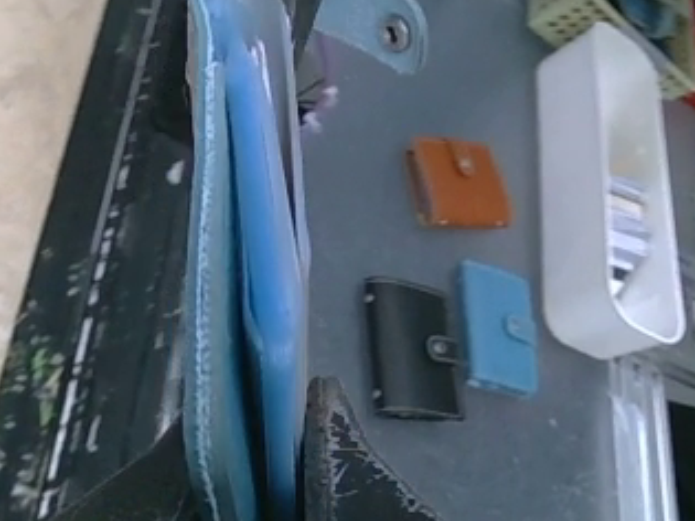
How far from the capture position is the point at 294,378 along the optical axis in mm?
98

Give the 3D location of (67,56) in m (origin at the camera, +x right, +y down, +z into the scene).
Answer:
(-0.190, -0.138, 0.573)

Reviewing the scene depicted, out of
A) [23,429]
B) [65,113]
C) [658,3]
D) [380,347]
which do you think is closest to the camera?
[23,429]

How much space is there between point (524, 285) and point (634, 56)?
1.015 ft

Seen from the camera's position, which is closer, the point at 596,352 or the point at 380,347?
the point at 380,347

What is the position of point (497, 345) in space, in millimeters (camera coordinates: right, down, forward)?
(123, 70, 712)

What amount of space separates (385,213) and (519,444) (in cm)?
22.1

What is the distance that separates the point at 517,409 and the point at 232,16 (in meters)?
0.653

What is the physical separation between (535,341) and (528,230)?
0.123 m

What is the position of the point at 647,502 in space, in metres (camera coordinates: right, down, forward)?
(0.275, 0.222, 0.793)

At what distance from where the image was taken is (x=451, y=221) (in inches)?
28.68

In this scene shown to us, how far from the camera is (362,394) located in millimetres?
625

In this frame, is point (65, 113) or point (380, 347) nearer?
point (65, 113)

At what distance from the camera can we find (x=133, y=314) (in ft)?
1.760

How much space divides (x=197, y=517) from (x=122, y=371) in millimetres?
452

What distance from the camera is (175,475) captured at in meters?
0.095

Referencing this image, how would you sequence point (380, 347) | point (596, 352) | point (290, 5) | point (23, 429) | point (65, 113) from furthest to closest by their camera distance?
point (596, 352), point (380, 347), point (65, 113), point (23, 429), point (290, 5)

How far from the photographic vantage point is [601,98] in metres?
0.829

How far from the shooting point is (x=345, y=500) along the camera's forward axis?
0.295 feet

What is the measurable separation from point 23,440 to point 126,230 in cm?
15.0

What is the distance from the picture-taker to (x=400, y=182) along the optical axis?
0.728 meters

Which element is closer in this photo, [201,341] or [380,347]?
[201,341]

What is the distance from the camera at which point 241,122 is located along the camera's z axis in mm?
100
